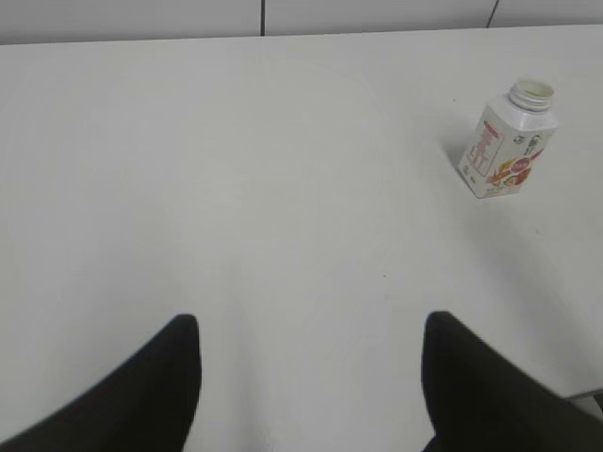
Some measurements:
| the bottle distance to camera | 41.4 centimetres. |
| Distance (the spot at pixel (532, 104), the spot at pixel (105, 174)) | 40.5 centimetres. |
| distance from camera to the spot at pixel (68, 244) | 41.1 centimetres. |
